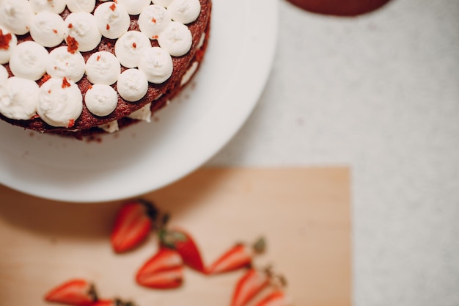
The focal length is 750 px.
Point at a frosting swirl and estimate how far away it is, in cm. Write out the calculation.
Pixel: (59, 103)
Edge pixels: (56, 78), (63, 126)
Apparent size = √((63 - 56)² + (126 - 78)²) = 49 px
True size ≈ 2.5 cm
Depth = focal length · true size / apparent size = 750 · 2.5 / 49 = 38.3 cm
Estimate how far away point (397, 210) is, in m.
0.519
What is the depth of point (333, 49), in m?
0.510
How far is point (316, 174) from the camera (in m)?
0.508
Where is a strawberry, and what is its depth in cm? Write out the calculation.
Pixel: (237, 257)
Edge pixels: (207, 272), (265, 243)
Apparent size = √((265 - 207)² + (272 - 243)²) = 65 px
True size ≈ 4.3 cm
Depth = focal length · true size / apparent size = 750 · 4.3 / 65 = 49.6 cm
